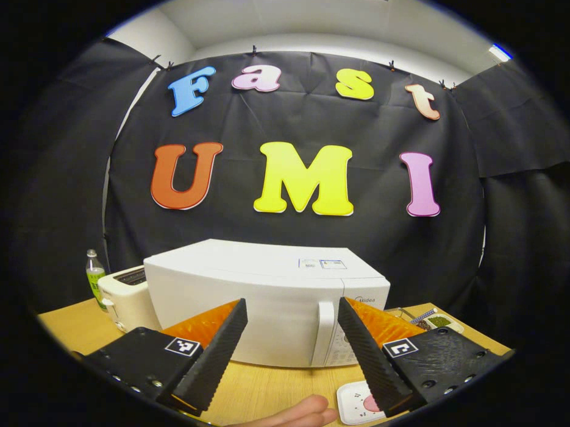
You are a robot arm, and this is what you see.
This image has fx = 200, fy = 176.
camera-to-point at (320, 72) distance	68.3 centimeters
the point at (243, 287) vs the point at (297, 170) farther	The point at (297, 170)
farther one between the point at (383, 236) and the point at (306, 273)	The point at (383, 236)
Distance (the point at (362, 145), the point at (320, 72))	48.5 centimeters
the point at (158, 226) camera distance	64.4 centimeters
